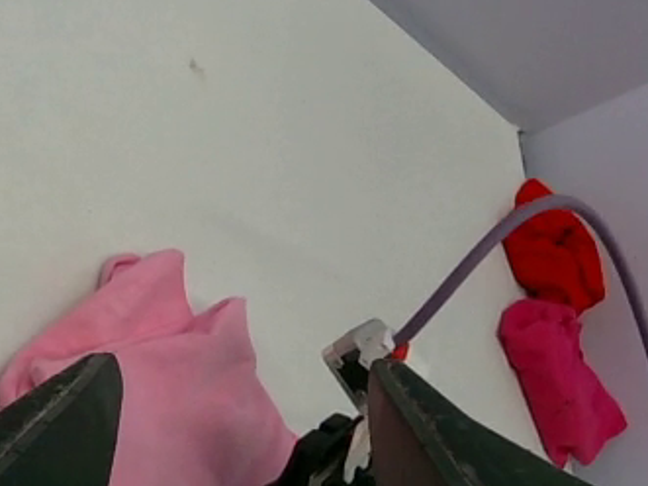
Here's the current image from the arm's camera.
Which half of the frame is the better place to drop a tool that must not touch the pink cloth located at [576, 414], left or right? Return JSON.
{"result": "left"}
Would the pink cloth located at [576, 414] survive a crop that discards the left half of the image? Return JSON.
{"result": "yes"}
